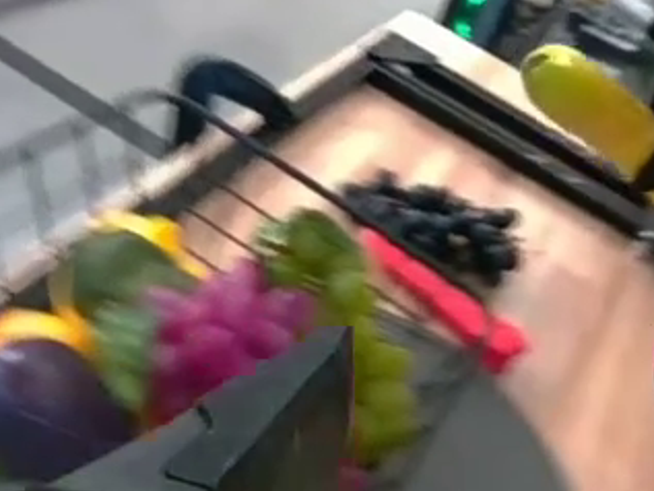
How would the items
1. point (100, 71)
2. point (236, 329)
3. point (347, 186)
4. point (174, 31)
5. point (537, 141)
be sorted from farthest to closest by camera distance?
point (174, 31), point (100, 71), point (537, 141), point (347, 186), point (236, 329)

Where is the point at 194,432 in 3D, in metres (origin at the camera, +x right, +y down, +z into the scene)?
(-0.013, 0.019, 0.072)

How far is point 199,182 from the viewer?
49.4 cm

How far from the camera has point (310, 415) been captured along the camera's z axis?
8.4 cm

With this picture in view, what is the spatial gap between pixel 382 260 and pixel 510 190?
0.569 feet

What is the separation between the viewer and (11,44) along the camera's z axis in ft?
6.278

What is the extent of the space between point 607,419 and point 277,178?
0.301 metres

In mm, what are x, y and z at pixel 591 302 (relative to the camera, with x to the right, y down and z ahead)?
(214, 46, 516)

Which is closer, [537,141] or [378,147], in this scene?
[378,147]

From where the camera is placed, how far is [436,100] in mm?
636

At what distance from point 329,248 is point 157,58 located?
6.109 feet

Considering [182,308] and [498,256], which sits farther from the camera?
[498,256]

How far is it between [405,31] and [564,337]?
388 mm

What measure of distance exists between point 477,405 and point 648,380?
0.498 ft

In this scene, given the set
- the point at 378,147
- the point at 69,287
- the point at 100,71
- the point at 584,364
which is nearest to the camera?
the point at 69,287

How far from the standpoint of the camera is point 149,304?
0.287 metres

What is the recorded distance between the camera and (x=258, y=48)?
7.144 ft

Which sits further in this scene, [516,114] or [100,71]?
[100,71]

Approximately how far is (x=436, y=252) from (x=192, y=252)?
17.3cm

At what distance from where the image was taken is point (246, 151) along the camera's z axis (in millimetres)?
527

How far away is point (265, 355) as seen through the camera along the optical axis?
27.5 centimetres

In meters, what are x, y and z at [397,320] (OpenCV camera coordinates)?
(0.049, 0.052, 0.459)

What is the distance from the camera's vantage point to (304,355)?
0.093 meters
